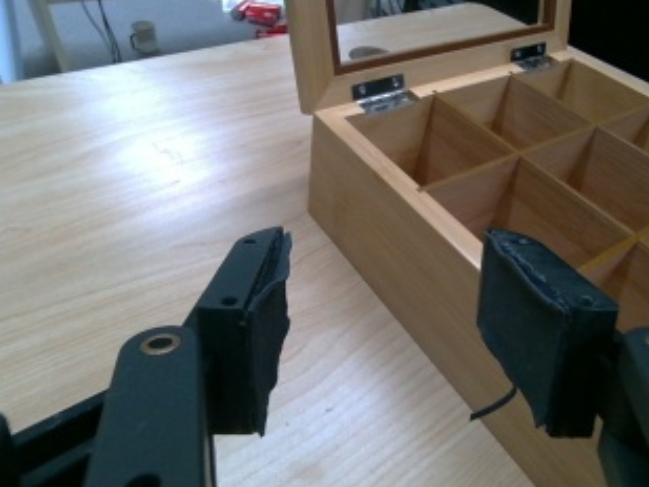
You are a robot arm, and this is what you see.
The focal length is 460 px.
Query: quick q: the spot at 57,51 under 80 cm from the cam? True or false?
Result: False.
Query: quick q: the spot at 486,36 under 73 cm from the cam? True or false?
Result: True.
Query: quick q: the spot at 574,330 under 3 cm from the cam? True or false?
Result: False.
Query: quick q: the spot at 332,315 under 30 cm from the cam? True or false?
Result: True.
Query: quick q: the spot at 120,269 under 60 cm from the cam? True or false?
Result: True.
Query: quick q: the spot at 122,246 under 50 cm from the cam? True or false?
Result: True.
